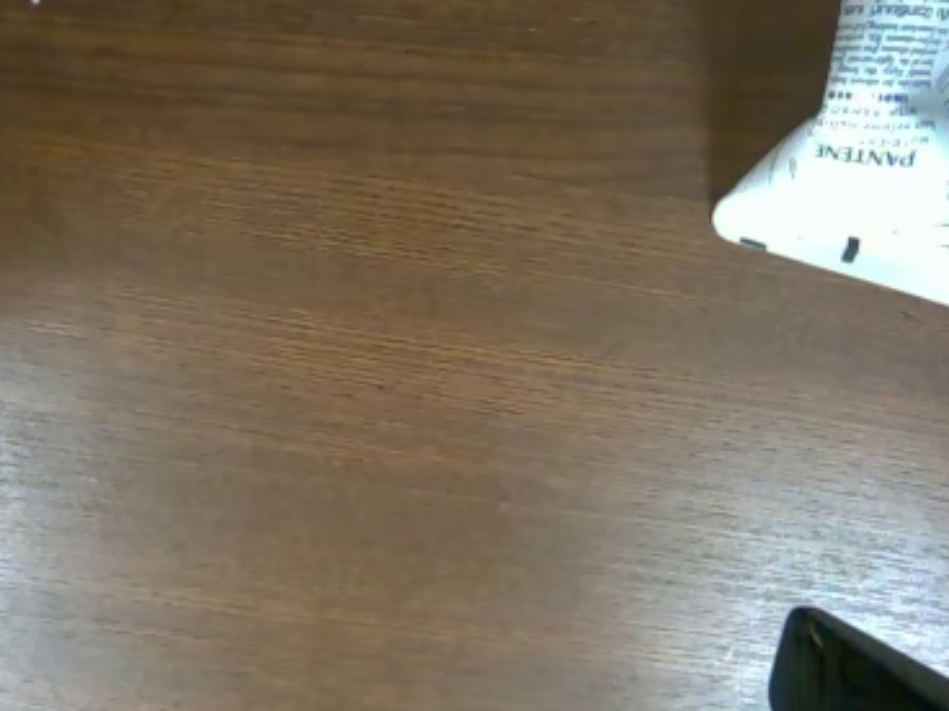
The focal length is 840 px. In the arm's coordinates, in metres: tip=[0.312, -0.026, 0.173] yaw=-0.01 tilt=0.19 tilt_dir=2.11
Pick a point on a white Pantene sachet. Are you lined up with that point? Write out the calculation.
White Pantene sachet: at (875, 197)
Spot straight below the gripper: (420, 305)
Offset right in the picture: about 0.113 m
Offset up in the picture: about 0.041 m
Picture right, in the arm's axes = (cos(yaw), sin(yaw)) = (cos(-0.01), sin(-0.01)) = (1.000, -0.010)
Picture up, in the arm's axes = (-sin(yaw), cos(yaw)) = (0.010, 1.000)
Move = offset right * picture right + offset up * picture up = 0.113 * (1.000, -0.010) + 0.041 * (0.010, 1.000) = (0.113, 0.040) m
Goal = tip + move = (0.312, -0.026) + (0.113, 0.040) = (0.425, 0.014) m
Distance to move = sqrt(0.113^2 + 0.040^2) = 0.120 m
Lined up (within 0.02 m)? 0.120 >= 0.02, so no
